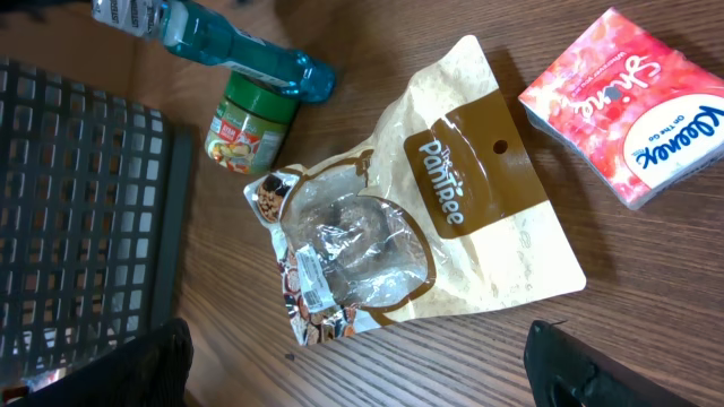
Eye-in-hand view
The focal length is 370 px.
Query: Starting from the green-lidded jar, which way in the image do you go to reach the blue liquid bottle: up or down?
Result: up
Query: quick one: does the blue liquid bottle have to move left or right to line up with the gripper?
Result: right
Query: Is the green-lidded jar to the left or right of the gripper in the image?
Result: left
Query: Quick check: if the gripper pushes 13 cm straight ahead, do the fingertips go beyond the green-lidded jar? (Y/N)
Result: N.
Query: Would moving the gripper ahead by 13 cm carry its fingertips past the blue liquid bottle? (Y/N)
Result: N.
